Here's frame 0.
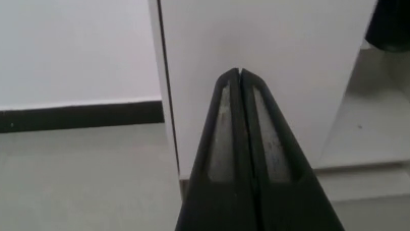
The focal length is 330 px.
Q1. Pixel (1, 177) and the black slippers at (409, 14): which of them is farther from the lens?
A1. pixel (1, 177)

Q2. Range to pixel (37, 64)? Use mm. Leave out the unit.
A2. 613

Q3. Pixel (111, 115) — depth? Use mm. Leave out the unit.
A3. 703

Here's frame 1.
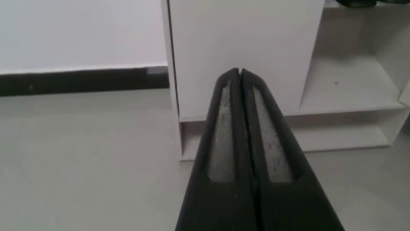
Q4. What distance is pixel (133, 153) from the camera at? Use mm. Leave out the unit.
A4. 696

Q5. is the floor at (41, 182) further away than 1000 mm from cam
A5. No.

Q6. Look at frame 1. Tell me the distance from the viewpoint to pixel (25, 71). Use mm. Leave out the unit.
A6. 766

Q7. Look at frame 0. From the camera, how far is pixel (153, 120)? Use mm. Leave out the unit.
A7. 722

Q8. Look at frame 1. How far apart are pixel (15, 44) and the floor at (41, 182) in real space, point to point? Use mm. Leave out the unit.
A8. 304

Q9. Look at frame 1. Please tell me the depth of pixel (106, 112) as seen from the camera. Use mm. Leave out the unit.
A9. 770

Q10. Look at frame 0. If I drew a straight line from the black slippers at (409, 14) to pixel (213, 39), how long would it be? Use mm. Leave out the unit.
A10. 314

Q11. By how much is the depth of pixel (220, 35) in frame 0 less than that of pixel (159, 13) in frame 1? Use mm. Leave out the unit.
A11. 375

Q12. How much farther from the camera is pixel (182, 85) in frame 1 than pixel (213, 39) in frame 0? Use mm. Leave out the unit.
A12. 197

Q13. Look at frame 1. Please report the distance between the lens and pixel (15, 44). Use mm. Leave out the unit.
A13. 721

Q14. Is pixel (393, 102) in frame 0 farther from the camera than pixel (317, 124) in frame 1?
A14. No.

